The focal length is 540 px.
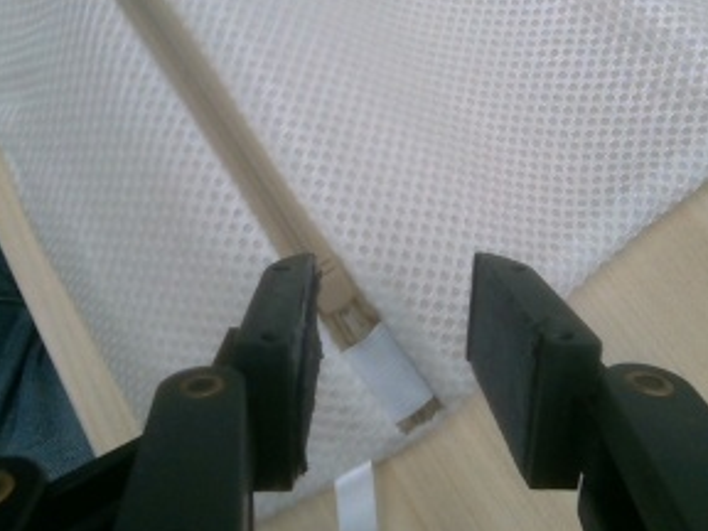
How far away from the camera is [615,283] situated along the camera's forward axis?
0.159m

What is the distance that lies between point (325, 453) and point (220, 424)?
0.318 ft

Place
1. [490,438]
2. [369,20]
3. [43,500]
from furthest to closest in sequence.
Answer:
[369,20] → [490,438] → [43,500]

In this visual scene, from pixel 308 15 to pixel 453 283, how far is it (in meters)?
0.101

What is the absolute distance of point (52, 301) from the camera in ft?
0.552

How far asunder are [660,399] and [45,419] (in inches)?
8.41

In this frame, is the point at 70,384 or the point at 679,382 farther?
the point at 70,384

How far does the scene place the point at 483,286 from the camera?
9.7cm

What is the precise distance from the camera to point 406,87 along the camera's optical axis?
17.5 cm

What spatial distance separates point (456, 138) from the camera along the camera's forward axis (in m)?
0.171

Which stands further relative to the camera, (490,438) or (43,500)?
(490,438)

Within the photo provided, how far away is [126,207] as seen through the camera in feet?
0.545

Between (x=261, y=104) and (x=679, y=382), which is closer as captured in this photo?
(x=679, y=382)

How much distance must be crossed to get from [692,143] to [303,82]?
12.2 cm

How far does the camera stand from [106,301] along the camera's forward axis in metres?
0.167

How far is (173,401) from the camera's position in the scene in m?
0.066

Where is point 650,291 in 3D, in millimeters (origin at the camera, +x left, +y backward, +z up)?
(-87, -158, -8)

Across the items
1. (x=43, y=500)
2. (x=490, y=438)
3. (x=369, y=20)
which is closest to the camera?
(x=43, y=500)

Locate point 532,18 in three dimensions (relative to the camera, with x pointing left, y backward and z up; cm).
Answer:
(-6.0, -17.8, 8.3)

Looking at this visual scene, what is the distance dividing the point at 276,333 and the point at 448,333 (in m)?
0.088

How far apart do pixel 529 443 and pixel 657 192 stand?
12.1 centimetres

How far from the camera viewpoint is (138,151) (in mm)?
165

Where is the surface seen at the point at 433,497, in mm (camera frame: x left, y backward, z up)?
(-22, -151, -65)
